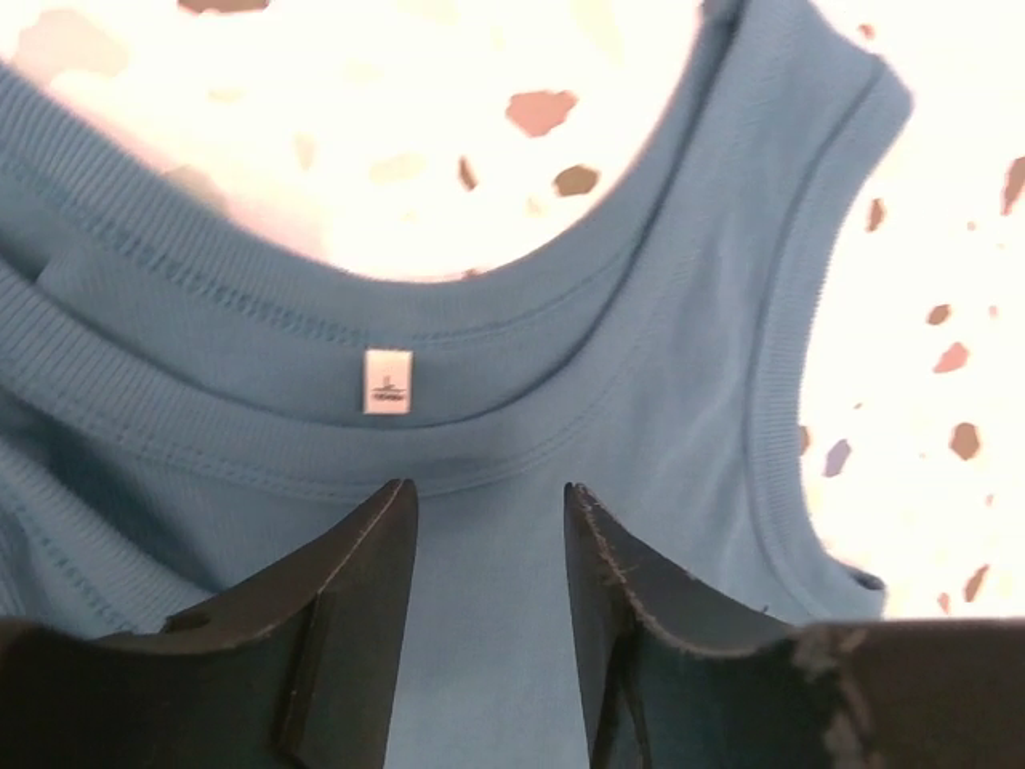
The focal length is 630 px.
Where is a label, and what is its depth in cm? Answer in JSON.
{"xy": [386, 367], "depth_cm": 16.2}
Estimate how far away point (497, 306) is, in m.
0.171
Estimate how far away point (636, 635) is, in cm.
6.4
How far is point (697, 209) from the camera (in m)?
0.188
